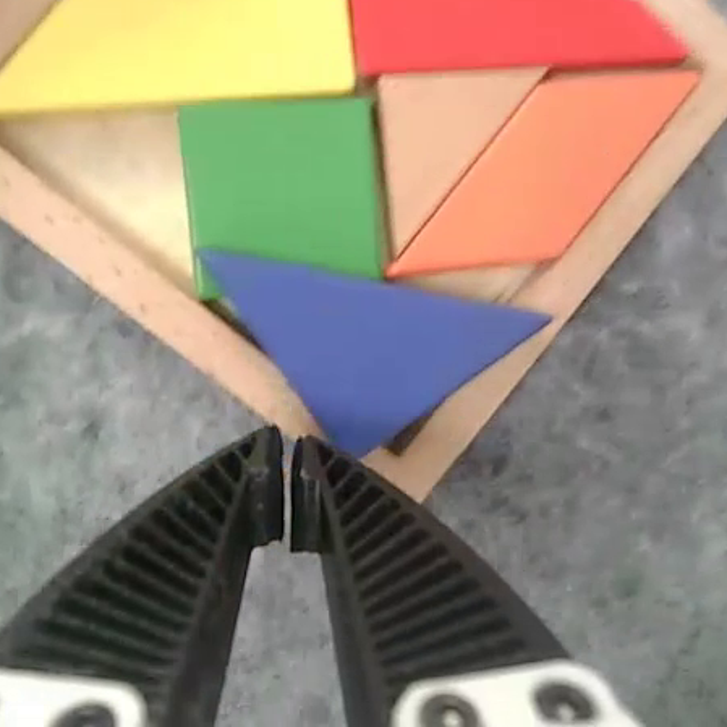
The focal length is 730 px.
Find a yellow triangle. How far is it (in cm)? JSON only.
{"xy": [191, 33], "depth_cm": 13.4}
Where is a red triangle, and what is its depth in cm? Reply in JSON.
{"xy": [491, 7], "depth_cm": 14.0}
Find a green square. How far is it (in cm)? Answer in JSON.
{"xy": [279, 187], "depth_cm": 13.9}
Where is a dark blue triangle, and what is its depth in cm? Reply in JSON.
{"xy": [371, 347], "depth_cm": 13.9}
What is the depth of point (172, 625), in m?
0.084
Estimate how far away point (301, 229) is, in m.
0.140
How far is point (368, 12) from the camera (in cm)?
13.7
